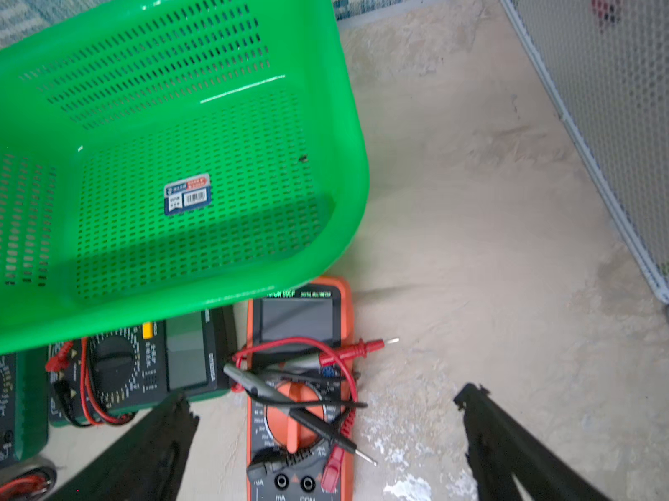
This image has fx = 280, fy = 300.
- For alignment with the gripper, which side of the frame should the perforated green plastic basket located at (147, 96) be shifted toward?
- Right
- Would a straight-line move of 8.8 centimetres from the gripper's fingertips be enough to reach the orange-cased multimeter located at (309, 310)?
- No
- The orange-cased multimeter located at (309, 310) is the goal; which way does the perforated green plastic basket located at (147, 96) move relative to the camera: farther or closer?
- Closer
